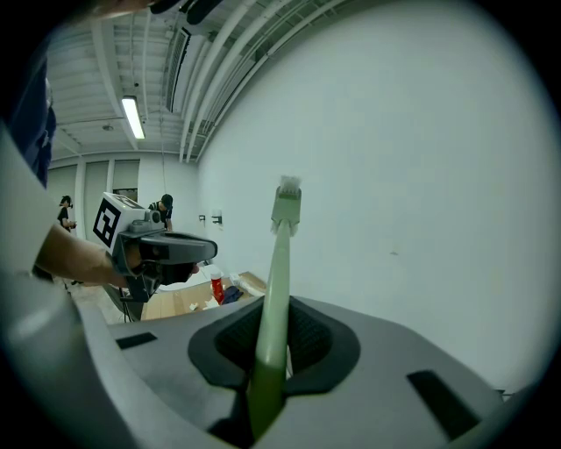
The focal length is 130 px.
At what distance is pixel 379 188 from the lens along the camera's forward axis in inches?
14.55

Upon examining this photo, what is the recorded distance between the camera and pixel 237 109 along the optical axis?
44.81 inches

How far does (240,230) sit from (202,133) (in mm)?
2044

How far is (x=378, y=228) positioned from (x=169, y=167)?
13.015 ft

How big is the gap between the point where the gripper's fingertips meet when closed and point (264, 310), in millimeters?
22

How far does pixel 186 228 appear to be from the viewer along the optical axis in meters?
2.767

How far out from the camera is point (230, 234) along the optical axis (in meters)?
1.335

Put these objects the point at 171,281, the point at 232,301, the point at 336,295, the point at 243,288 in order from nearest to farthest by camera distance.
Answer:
the point at 171,281
the point at 336,295
the point at 232,301
the point at 243,288

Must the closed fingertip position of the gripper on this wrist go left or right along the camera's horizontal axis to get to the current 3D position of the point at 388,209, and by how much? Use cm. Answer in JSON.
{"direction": "right", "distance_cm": 35.6}

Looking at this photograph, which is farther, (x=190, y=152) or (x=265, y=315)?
(x=190, y=152)

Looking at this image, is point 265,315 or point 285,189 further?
point 285,189

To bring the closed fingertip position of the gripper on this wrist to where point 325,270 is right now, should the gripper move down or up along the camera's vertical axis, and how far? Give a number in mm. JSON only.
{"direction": "down", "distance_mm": 132}

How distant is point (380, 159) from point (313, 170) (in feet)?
0.932

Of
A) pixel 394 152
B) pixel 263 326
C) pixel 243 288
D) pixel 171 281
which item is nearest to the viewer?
pixel 263 326

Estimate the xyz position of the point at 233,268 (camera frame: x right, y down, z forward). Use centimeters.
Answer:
(-50.5, 43.9, 135.7)

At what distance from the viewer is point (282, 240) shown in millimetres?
139

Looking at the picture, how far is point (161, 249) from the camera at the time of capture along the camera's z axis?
0.142 meters

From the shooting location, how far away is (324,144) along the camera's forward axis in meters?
0.505

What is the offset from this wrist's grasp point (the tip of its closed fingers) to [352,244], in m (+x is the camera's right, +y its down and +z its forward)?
(0.277, 0.007, 0.348)

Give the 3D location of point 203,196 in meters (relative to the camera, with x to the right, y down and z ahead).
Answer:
(-1.450, -0.595, 2.276)

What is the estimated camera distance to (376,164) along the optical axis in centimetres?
36.7

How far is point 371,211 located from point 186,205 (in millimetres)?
3529

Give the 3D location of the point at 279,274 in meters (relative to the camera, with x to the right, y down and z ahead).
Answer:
(-0.001, 0.039, 0.108)

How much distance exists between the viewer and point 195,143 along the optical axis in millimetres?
2143

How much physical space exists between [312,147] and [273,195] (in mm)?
348

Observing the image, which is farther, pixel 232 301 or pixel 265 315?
pixel 232 301

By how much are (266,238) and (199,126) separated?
221.5 centimetres
